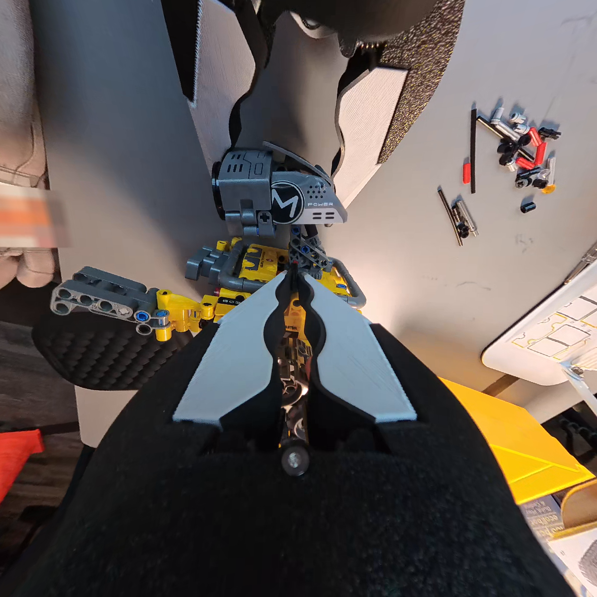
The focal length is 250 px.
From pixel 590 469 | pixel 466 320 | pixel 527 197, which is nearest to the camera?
pixel 527 197

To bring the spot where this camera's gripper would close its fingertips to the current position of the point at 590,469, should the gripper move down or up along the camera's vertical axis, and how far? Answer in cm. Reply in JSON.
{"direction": "down", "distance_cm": 136.2}

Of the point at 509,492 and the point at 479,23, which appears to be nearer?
the point at 509,492

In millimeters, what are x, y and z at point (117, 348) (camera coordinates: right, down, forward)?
(-214, 59, 296)

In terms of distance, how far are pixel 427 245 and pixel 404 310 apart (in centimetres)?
8.2

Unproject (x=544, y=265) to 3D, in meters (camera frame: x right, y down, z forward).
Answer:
(0.263, -0.035, 0.268)

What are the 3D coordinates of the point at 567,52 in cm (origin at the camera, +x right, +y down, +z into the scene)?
(18.4, -16.9, 17.1)

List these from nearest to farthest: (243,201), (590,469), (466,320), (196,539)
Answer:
(196,539), (243,201), (466,320), (590,469)

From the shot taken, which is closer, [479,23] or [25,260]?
[479,23]

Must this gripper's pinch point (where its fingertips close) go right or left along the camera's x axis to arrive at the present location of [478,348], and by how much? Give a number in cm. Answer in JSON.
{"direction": "right", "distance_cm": 24.4}

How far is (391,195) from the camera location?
0.224m

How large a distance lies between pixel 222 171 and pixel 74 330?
28.2 cm

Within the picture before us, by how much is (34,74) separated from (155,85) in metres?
0.081

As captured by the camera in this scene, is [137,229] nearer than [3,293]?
Yes

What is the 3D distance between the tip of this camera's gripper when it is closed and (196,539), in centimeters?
12.5

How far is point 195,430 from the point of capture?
0.061 m

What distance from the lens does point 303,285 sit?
0.124m

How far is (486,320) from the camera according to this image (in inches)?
12.22

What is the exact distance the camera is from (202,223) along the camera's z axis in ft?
0.768

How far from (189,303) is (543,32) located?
286 mm

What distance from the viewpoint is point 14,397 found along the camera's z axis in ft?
4.986

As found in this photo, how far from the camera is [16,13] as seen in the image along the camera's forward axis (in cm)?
13.8

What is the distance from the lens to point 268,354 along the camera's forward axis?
0.082 meters

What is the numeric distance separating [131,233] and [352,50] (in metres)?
0.230

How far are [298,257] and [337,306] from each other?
0.248ft

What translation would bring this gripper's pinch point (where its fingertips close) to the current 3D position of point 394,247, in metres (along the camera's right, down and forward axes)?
(0.097, -0.037, 0.100)

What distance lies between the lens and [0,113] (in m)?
0.157
